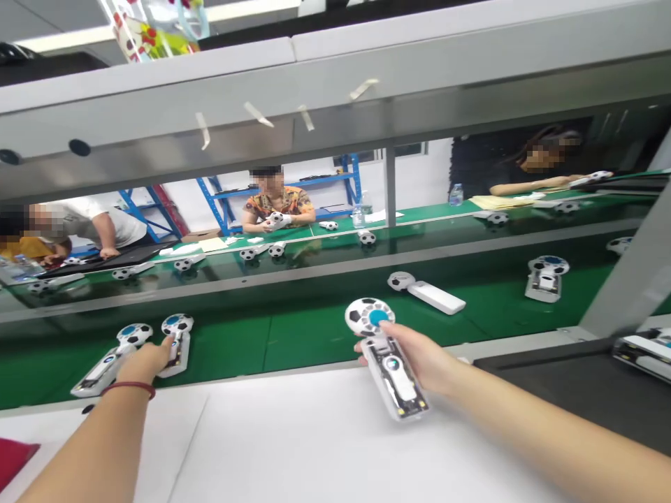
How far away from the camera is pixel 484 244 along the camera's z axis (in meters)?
0.809

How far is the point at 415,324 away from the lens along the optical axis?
0.480 m

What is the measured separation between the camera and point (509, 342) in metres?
0.409

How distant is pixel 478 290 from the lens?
59.0 centimetres

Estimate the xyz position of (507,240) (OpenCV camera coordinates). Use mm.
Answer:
(572, -49, 821)

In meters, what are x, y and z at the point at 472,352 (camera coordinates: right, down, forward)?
(0.218, 0.216, 0.383)

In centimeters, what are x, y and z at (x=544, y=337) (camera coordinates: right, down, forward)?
(34.7, 19.2, 41.3)

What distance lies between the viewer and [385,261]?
770mm

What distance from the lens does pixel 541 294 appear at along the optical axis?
1.645 feet

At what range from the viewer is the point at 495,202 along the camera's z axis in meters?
1.392

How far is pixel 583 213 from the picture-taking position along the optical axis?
1125 mm

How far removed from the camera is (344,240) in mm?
1474
